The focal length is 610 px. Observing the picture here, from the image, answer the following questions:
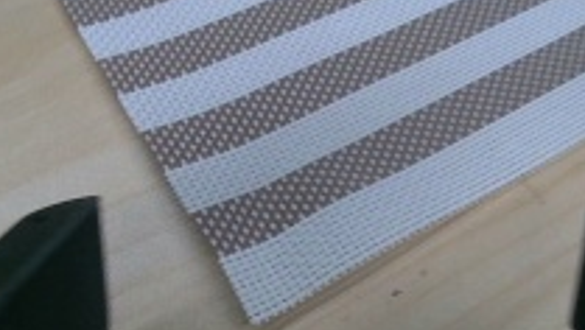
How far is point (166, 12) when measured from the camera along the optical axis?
0.152 metres

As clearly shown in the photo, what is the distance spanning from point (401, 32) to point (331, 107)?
30 mm

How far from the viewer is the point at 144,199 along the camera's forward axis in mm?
128

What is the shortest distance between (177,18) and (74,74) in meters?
0.029

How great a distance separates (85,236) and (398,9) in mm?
107

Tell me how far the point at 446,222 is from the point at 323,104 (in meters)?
0.039

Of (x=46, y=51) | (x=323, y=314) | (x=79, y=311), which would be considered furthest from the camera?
(x=46, y=51)

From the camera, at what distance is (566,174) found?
140mm

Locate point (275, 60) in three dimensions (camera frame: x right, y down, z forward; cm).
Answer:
(-0.4, -2.5, 14.8)

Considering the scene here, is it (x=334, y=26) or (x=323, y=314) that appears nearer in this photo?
(x=323, y=314)

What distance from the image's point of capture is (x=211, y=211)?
0.128 metres

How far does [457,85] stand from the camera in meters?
0.149

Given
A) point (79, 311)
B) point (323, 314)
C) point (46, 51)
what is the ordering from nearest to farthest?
1. point (79, 311)
2. point (323, 314)
3. point (46, 51)

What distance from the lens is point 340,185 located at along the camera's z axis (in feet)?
0.438

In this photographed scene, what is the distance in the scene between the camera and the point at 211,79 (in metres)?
0.144

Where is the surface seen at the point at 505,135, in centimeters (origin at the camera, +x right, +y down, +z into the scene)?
(5.0, -0.7, 14.4)

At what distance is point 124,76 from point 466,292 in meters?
0.090

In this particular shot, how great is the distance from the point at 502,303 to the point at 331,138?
0.051m

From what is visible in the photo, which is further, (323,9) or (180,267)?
(323,9)

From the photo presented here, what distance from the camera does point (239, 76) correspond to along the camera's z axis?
145mm

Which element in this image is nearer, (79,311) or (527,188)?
(79,311)

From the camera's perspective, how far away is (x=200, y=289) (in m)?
0.120

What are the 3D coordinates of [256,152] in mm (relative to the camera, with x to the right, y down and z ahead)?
(-8, -3, 136)
